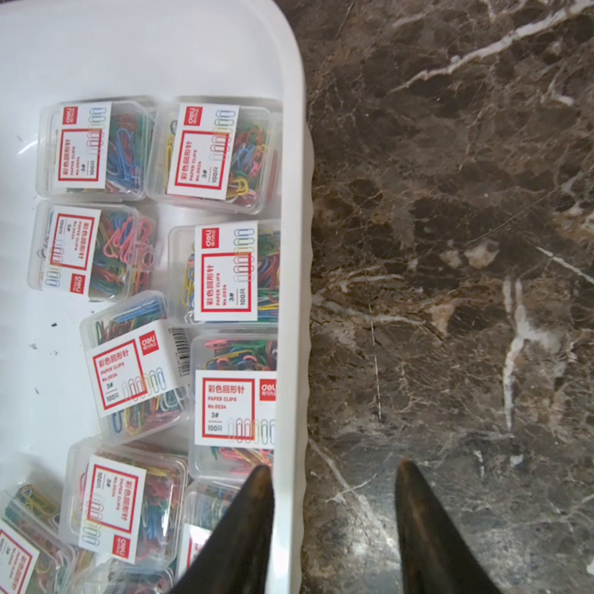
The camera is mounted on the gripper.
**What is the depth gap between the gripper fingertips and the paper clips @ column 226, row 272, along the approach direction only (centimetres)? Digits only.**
9.4

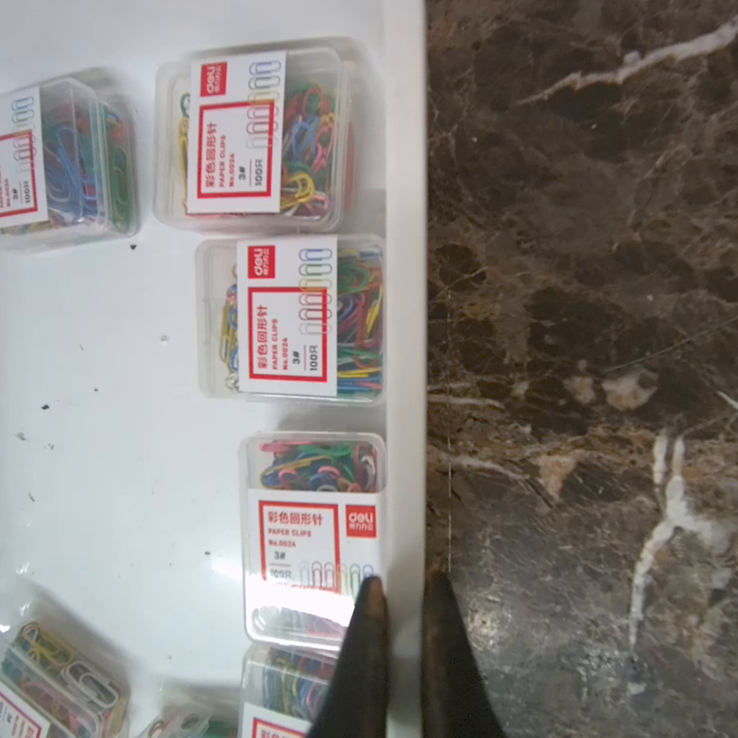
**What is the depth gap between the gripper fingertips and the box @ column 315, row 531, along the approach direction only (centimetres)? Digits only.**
3.5

